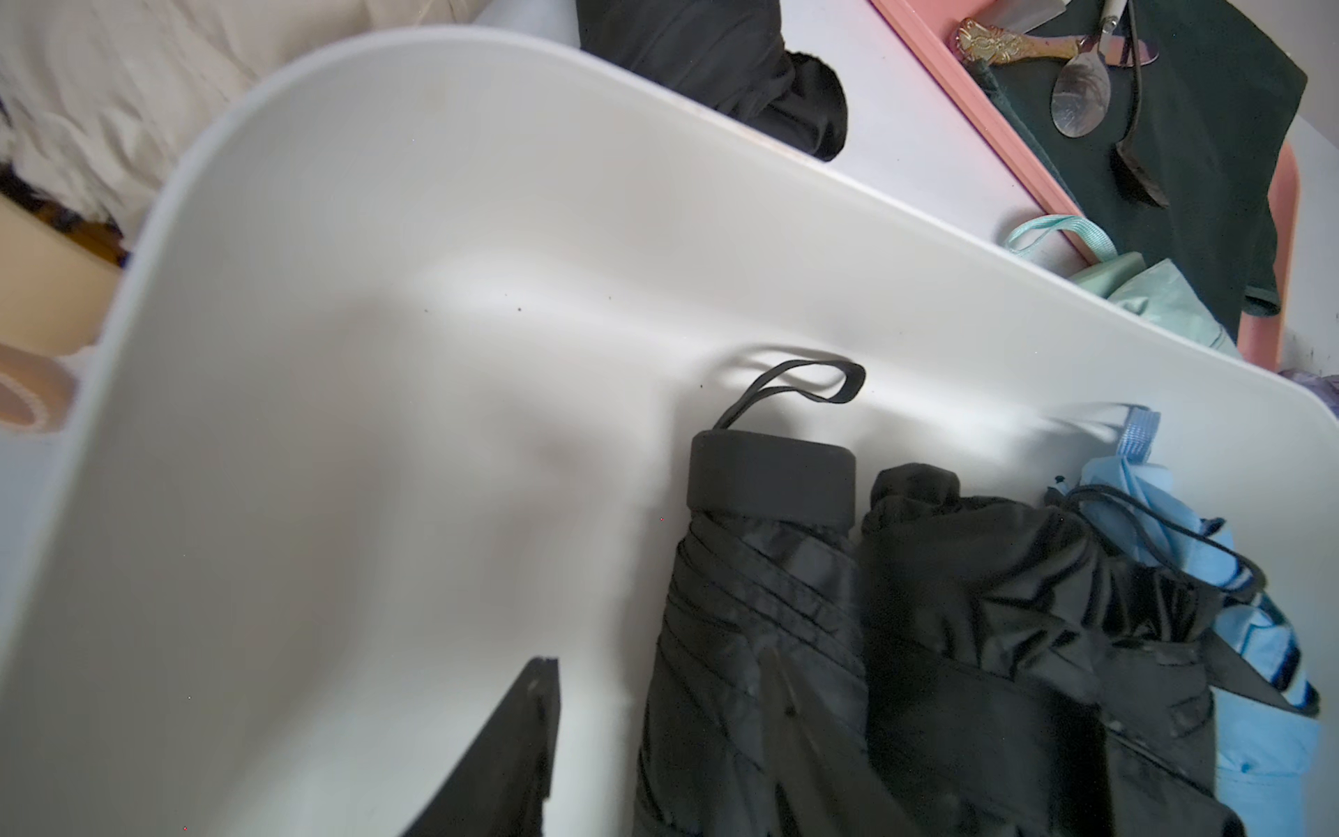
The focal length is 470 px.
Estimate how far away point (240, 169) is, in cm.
6.7
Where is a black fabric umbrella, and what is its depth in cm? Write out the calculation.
Pixel: (764, 591)
Edges: (668, 592), (858, 606)
Size in pixels = √((858 − 668)² + (606 − 592)²) = 191 px
Actual size ≈ 5.4 cm
Distance from the camera = focal length × actual size / size in pixels = 470 × 5.4 / 191 = 13.3 cm
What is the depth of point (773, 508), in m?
0.136
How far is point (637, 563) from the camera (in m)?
0.152
